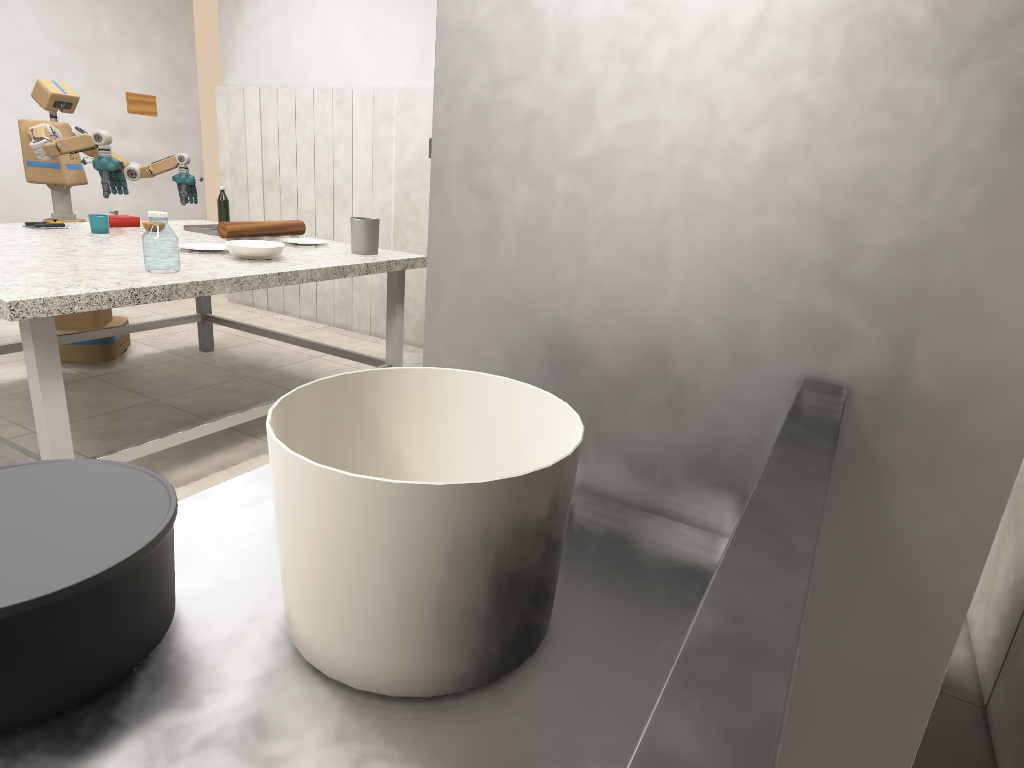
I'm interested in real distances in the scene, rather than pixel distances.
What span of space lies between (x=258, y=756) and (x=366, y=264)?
2.774 metres

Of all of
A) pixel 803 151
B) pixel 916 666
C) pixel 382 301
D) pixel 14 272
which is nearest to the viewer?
pixel 803 151

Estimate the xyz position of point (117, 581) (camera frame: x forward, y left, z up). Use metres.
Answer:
(0.527, 0.327, -0.164)

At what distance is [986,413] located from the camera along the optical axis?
691mm

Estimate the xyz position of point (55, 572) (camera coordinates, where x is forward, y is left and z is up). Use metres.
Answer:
(0.504, 0.362, -0.149)

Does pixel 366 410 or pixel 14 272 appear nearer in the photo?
pixel 366 410

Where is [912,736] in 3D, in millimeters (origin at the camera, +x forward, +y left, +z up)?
(810, -510, -449)

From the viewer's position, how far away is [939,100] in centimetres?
64.9

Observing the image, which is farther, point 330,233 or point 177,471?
point 330,233

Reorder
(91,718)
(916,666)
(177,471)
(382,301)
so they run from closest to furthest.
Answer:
(91,718) → (916,666) → (177,471) → (382,301)

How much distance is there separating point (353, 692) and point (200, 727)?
12.2 cm

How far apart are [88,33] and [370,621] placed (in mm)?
6121

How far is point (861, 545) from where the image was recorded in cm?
78.6

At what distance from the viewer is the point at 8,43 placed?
4489mm

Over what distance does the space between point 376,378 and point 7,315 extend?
170.6 centimetres

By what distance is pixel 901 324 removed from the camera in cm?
71.1

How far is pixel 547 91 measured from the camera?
84.7cm

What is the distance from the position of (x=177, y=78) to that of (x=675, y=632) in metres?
6.501

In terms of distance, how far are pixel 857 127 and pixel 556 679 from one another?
653 millimetres

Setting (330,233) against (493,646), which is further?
(330,233)

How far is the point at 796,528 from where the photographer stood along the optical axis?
1.376 feet

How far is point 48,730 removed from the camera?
50.3 cm

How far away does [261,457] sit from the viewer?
295.9 cm
